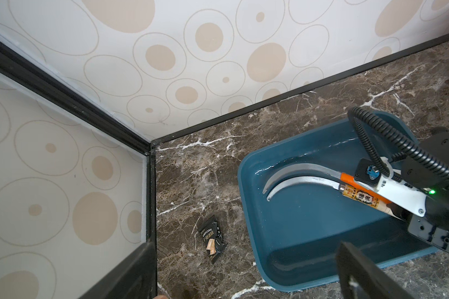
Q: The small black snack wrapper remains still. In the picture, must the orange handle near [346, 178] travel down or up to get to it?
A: down
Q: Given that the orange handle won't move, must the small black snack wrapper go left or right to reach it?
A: right
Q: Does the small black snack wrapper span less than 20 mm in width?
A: no
